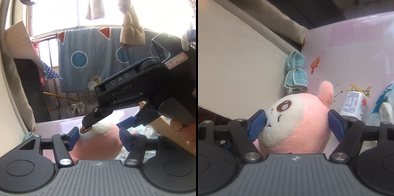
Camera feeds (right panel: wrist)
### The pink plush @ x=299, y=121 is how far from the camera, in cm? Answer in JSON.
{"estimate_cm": 11.2}

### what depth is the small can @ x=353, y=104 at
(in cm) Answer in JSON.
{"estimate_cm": 32.0}

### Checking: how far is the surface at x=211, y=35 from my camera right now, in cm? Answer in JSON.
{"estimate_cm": 35.1}

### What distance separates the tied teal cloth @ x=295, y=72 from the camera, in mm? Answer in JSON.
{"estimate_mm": 525}

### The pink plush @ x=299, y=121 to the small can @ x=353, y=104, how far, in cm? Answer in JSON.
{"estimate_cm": 24.4}

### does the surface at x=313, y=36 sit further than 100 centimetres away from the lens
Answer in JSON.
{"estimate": false}

